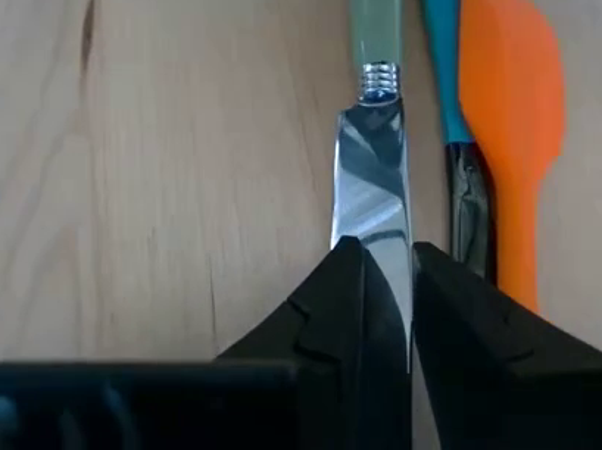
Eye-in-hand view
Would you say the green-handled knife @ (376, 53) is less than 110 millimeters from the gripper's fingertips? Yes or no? yes
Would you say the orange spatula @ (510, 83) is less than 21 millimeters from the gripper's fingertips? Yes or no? no
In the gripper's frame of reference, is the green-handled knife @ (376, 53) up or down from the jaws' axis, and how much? up 46 millimeters
